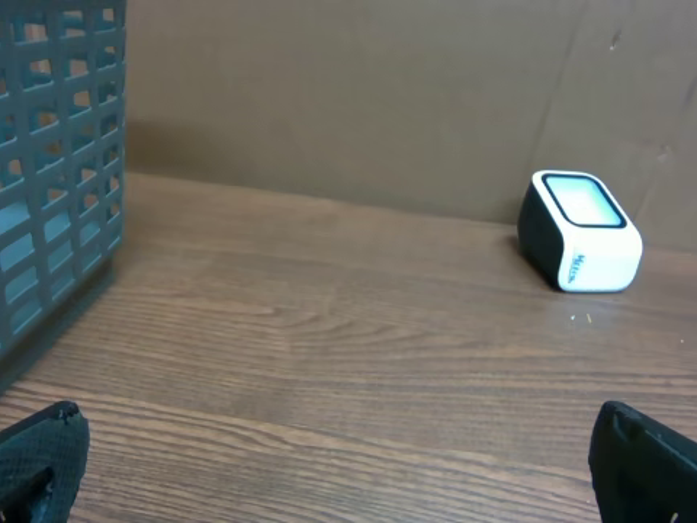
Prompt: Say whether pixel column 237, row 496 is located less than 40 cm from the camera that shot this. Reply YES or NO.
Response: YES

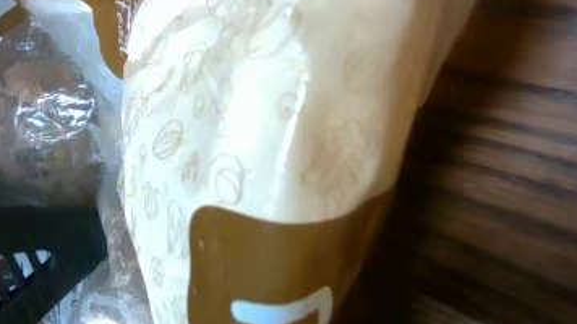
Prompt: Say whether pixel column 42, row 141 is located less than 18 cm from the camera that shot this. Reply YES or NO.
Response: YES

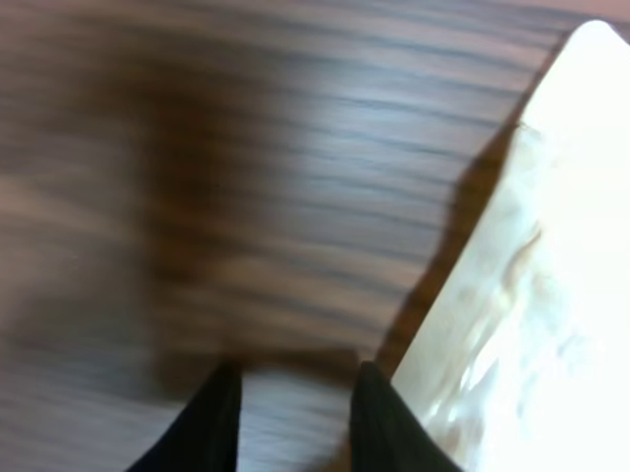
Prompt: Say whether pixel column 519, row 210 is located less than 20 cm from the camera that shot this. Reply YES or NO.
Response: YES

